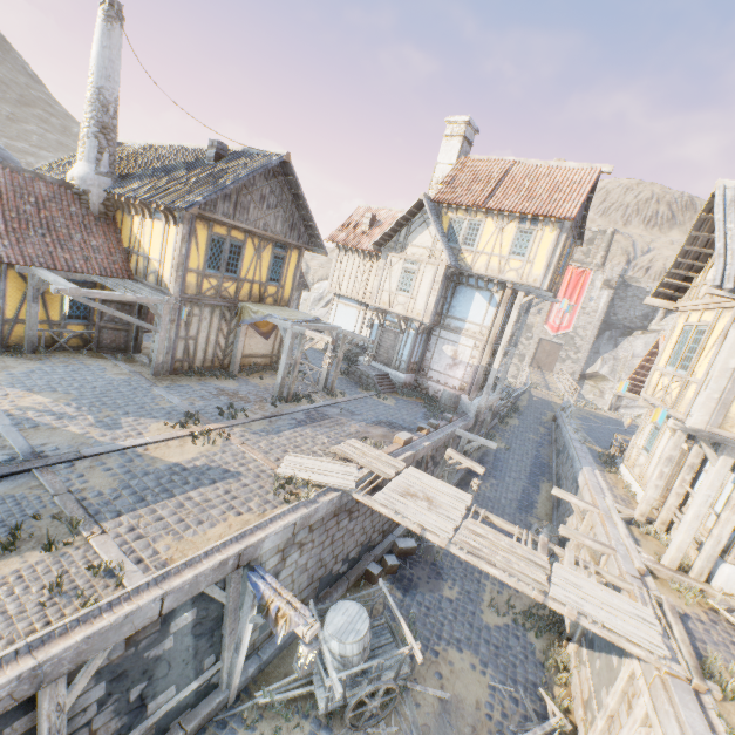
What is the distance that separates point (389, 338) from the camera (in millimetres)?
20835

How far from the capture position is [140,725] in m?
5.97

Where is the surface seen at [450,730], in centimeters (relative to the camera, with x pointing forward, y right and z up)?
(795, 177, -772)

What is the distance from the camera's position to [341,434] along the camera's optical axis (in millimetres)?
13037

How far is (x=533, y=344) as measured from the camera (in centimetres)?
4948

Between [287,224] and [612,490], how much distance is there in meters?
17.0

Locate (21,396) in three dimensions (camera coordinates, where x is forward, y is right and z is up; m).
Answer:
(9.98, -9.13, -0.77)

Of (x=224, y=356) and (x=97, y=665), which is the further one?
(x=224, y=356)

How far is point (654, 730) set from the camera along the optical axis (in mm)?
6143

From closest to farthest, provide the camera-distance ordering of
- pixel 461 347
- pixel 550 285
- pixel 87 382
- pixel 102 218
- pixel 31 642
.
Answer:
pixel 31 642 < pixel 87 382 < pixel 102 218 < pixel 550 285 < pixel 461 347

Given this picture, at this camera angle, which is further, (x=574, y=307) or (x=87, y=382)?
(x=574, y=307)

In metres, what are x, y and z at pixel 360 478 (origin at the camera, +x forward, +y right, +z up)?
(10.15, -0.18, -3.01)

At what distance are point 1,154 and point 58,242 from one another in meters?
10.8

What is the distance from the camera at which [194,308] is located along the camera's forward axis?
46.0 ft

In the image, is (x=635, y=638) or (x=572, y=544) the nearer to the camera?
(x=635, y=638)

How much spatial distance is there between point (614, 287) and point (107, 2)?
5077cm

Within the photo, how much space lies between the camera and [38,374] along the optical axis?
1144cm

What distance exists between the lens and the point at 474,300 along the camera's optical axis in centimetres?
1908

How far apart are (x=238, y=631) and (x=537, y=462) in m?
19.4

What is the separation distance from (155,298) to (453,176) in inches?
608

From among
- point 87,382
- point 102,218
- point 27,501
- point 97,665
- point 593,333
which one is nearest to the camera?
point 97,665

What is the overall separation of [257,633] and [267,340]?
38.6 feet

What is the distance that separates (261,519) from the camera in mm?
7707
